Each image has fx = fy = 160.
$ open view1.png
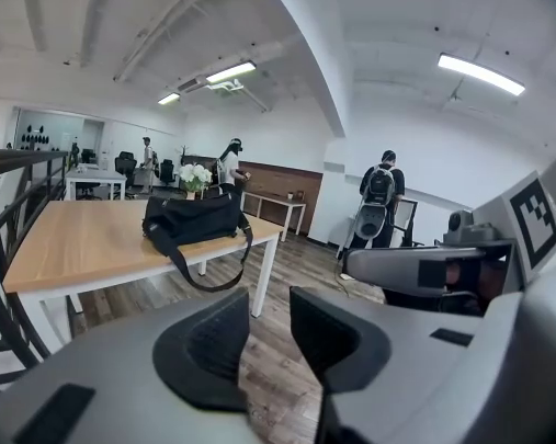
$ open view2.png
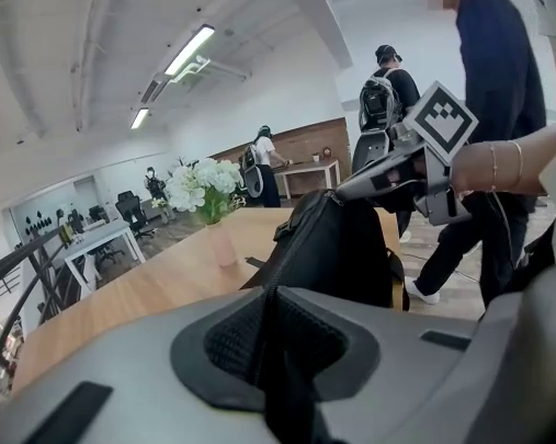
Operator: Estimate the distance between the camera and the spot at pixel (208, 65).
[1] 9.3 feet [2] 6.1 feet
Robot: 2
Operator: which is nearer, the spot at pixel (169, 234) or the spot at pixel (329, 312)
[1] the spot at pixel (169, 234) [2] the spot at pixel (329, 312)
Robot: 2
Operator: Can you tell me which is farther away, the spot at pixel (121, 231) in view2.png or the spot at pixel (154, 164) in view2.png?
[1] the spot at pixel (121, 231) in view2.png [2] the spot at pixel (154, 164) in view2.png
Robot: 2
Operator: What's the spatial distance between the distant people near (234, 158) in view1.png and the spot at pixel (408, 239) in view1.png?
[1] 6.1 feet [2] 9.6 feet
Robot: 2
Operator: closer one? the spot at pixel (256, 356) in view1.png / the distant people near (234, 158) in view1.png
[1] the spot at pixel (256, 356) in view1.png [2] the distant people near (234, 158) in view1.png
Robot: 1
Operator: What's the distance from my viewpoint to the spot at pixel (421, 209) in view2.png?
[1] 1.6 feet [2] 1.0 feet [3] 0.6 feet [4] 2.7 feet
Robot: 3
